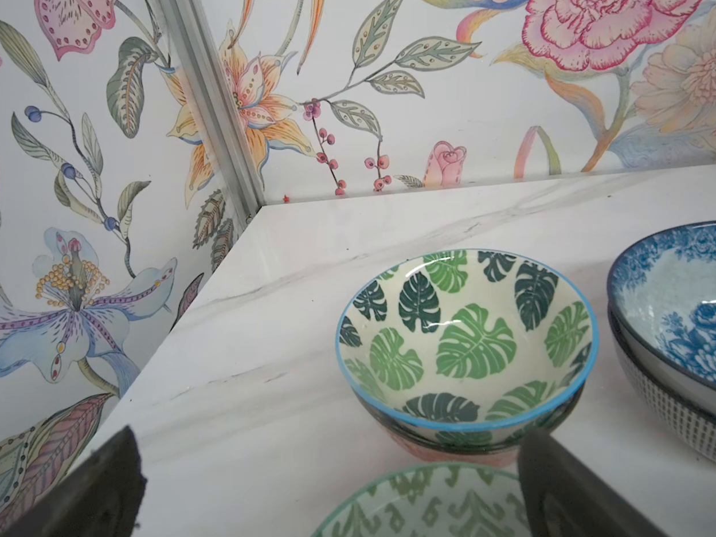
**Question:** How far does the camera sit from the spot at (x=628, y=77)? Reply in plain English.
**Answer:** 401 millimetres, roughly.

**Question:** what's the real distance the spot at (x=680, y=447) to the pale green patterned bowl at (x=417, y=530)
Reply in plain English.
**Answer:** It's about 153 millimetres.

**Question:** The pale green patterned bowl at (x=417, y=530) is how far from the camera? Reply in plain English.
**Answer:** Somewhere near 132 millimetres.

